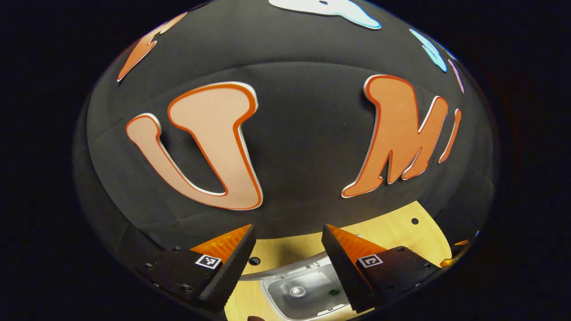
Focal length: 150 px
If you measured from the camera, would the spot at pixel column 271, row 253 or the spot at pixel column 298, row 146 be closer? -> The spot at pixel column 298, row 146 is closer.
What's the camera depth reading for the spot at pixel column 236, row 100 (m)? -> 0.165 m.
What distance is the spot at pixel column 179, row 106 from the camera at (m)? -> Maybe 0.152 m.
